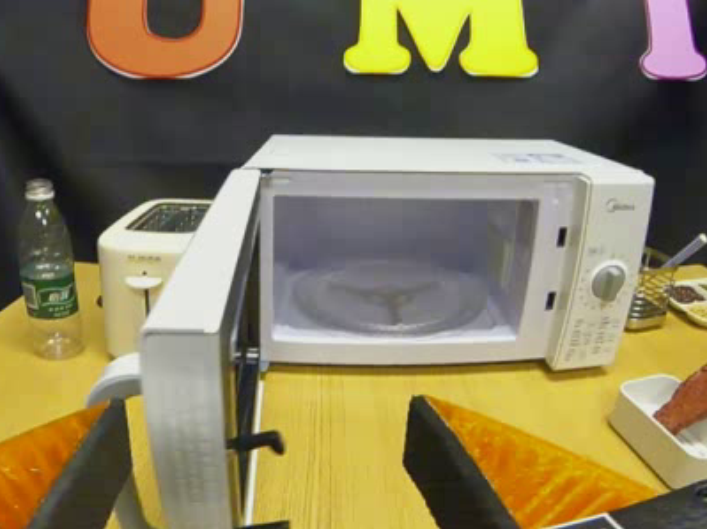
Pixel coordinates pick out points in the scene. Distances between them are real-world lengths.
Based on this photo, what's the distance between the point at (536, 363) and the point at (635, 75)? No need to be exact.
0.64m
Depth to the white tray at (704, 464), please. No need to be exact.
0.35m
please estimate depth for the point at (631, 494)
No need to be exact.
0.10m
Give me the depth of the point at (635, 75). No need to be exact.
0.87m
